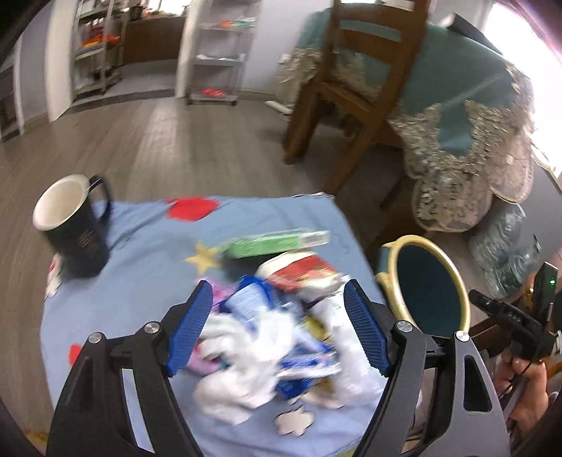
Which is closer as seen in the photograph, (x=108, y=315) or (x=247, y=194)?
(x=108, y=315)

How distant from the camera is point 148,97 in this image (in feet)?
3.815

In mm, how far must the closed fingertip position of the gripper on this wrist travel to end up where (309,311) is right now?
155

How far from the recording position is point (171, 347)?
2.50 inches

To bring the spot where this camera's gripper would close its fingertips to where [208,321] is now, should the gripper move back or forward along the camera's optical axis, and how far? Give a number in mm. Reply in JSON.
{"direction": "forward", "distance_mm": 61}

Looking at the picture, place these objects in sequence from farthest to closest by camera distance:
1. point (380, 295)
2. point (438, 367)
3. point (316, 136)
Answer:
point (316, 136), point (380, 295), point (438, 367)

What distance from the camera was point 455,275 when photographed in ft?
1.218

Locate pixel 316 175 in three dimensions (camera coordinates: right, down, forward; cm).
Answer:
(17.4, -24.8, 95.1)

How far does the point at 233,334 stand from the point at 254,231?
0.183 m

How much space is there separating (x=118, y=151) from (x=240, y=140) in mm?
597

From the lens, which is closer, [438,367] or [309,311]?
[438,367]

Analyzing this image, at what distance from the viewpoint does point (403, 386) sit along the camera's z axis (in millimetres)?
43

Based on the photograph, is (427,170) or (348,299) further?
(427,170)

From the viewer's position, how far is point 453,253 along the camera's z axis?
905mm

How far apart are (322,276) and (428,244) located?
33.6cm

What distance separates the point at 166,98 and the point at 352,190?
137.7cm

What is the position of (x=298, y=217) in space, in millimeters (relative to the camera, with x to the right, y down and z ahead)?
(36, -23, 382)

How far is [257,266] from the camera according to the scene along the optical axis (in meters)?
0.297

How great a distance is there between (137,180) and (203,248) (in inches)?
22.93

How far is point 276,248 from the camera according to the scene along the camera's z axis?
0.261 m

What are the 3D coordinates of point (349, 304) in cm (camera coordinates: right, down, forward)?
(3.7, 3.9, 10.4)

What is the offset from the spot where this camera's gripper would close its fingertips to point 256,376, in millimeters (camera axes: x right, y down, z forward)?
(-18, 91, 23)

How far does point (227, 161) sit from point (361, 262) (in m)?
0.694

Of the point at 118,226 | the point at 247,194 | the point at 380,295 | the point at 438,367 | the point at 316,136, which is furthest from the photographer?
the point at 316,136

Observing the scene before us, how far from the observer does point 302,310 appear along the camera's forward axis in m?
0.247

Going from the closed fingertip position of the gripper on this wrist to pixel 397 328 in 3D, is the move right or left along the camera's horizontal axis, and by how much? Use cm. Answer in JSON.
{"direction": "right", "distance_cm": 4.6}

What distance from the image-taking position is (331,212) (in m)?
0.414
